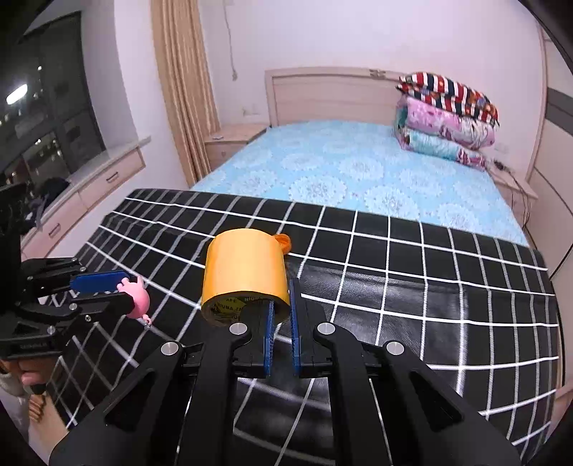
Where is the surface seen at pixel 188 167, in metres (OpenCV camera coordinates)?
(-0.836, -0.575, 1.703)

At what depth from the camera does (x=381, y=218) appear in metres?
0.292

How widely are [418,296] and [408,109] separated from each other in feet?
4.119

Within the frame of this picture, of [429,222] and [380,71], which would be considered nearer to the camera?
[429,222]

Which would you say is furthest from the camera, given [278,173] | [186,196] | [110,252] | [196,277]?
[278,173]

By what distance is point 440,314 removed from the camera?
0.180m

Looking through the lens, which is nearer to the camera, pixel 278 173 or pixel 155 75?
pixel 278 173

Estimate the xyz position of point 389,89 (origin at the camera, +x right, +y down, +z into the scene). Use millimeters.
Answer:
(773, -1075, 1247)

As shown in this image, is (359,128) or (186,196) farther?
(359,128)

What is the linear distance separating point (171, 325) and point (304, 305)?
7.74 inches

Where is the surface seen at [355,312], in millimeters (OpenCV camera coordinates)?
(70, 79, 204)

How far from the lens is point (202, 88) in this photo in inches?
59.39

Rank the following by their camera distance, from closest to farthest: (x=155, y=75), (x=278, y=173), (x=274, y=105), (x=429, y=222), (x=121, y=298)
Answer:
(x=121, y=298), (x=429, y=222), (x=278, y=173), (x=155, y=75), (x=274, y=105)

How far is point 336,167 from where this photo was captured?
38.34 inches

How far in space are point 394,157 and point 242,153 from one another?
897 mm

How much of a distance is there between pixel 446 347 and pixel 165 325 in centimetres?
30.5

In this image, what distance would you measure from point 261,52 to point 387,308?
6.617 ft

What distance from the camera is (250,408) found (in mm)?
147

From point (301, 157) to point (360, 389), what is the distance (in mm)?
1127

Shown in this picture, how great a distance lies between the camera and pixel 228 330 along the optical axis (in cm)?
7.6

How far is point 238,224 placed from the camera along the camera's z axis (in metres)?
0.322

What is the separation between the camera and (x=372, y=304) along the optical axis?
0.207m

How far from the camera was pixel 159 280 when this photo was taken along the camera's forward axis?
26.0 cm
